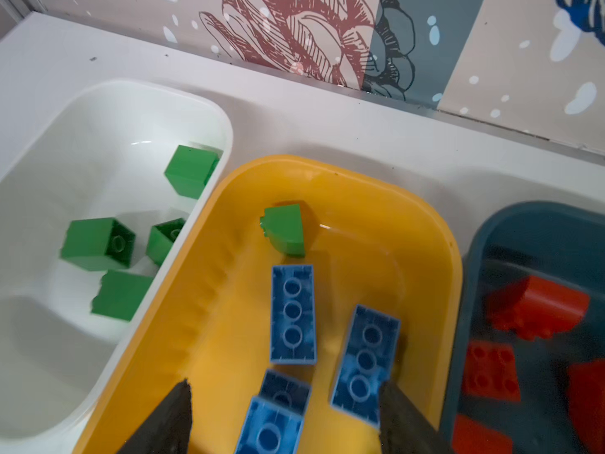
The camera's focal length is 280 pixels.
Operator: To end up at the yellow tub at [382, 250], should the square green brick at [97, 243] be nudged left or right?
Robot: right
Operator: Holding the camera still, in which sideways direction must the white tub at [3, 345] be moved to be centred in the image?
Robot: right
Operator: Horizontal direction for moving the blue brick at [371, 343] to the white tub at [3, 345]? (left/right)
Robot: left
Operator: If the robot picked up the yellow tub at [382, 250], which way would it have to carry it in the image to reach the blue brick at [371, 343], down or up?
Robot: down
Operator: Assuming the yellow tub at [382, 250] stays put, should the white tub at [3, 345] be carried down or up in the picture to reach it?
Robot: up
